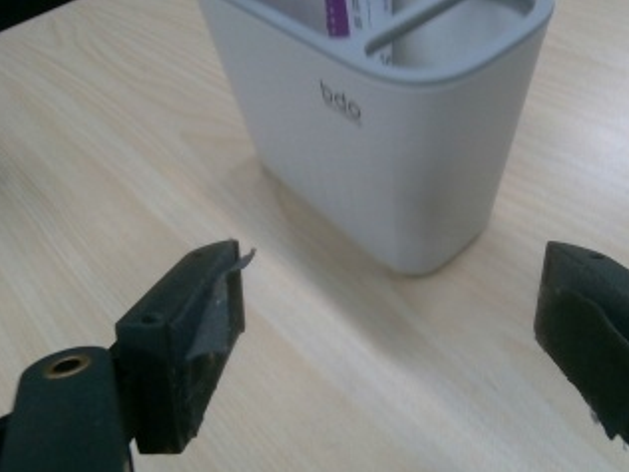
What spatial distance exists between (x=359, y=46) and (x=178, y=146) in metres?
0.192

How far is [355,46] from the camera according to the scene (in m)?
0.138

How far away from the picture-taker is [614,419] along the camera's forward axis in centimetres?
6.9

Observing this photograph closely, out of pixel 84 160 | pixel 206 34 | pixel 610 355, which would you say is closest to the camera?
pixel 610 355

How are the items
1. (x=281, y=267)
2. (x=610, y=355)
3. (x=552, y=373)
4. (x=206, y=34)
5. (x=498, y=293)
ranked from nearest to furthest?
(x=610, y=355)
(x=552, y=373)
(x=498, y=293)
(x=281, y=267)
(x=206, y=34)

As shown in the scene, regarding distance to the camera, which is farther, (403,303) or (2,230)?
(2,230)

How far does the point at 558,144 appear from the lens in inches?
9.89

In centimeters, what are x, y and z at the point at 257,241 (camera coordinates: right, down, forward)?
(-3.0, 0.3, 23.9)

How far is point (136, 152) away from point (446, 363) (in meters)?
0.239

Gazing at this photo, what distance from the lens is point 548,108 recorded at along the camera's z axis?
0.890ft

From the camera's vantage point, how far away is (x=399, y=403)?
17.8 cm

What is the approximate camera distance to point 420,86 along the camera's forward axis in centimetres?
12.5

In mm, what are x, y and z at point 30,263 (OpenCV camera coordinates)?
(-158, 16, 254)

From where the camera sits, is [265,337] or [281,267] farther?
[281,267]

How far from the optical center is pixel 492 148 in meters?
0.162

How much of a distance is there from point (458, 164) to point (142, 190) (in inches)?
7.88

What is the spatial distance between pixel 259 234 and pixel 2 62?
1.073 ft

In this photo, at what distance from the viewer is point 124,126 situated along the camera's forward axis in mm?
321

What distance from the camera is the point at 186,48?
0.375 meters

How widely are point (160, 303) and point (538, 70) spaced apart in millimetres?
319

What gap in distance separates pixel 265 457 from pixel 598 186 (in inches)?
8.59

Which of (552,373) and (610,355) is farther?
(552,373)

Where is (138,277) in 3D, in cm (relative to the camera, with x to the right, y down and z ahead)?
(-9.2, 2.2, 23.7)
